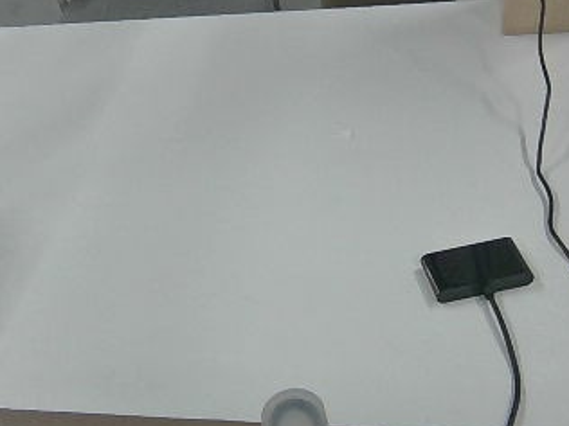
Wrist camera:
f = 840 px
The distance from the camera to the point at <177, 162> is 82 cm.
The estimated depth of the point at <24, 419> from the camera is 46 cm.
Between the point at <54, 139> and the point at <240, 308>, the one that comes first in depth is the point at <240, 308>.
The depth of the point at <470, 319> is 61 cm.
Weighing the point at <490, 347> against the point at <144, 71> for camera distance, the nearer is the point at <490, 347>.
